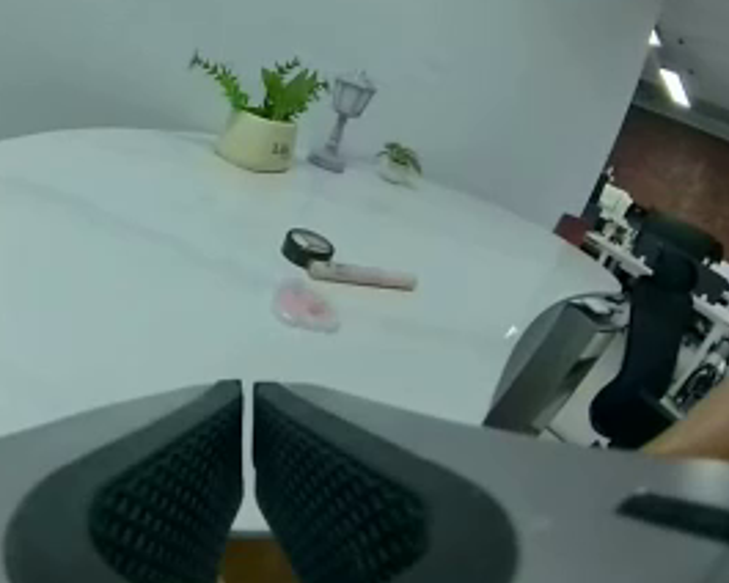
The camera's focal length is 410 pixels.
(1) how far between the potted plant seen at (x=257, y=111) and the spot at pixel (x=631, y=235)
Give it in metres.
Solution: My estimate is 4.480m.
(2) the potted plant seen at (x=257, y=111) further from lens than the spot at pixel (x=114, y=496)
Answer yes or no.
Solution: Yes.
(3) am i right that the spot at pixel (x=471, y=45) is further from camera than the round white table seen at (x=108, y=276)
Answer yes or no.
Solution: Yes.
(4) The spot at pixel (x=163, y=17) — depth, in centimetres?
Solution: That's 49.1cm.
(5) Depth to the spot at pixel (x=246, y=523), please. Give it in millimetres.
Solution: The depth is 178mm.
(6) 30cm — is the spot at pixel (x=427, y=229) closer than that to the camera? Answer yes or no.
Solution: No.
